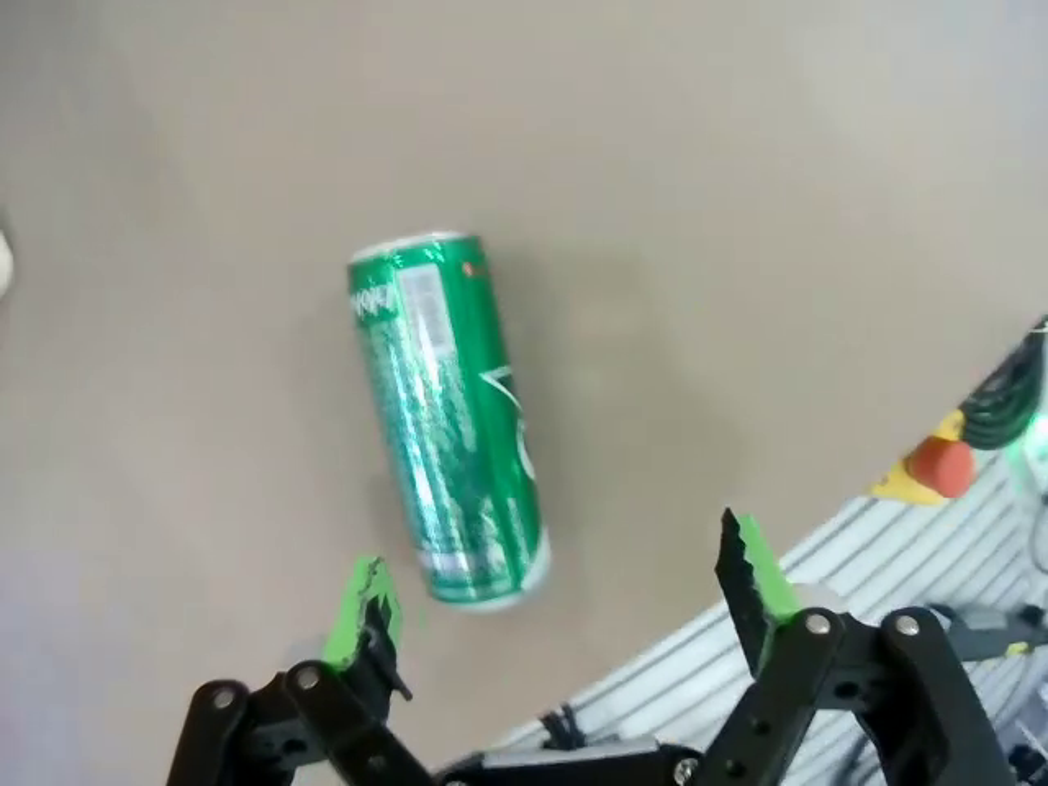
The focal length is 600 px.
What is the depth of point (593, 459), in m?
0.255
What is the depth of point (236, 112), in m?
0.223
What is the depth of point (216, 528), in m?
0.249
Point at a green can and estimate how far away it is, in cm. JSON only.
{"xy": [420, 290], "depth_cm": 19.1}
